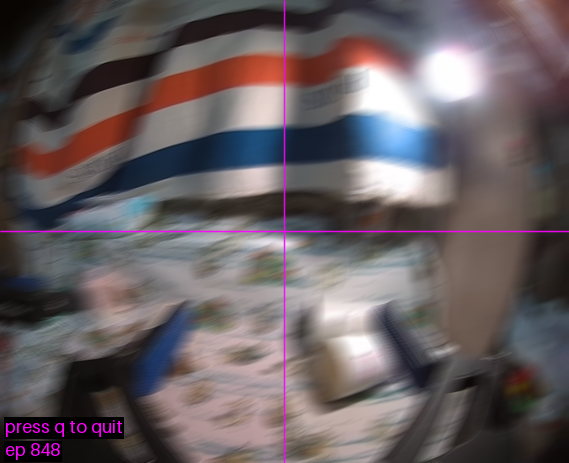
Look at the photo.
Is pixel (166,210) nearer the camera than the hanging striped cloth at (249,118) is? No
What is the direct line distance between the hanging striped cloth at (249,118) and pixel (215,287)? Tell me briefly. Roughly 28 centimeters in a straight line.
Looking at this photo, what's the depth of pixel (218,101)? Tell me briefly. I'd say 30 centimeters.
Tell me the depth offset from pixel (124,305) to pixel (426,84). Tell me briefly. Looks like -10 centimeters.
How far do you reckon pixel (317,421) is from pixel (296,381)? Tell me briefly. Just about 7 centimeters.
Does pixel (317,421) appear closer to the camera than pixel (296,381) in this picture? Yes
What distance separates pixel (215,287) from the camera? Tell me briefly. Somewhere near 35 centimeters.
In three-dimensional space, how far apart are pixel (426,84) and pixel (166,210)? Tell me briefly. roughly 58 centimeters
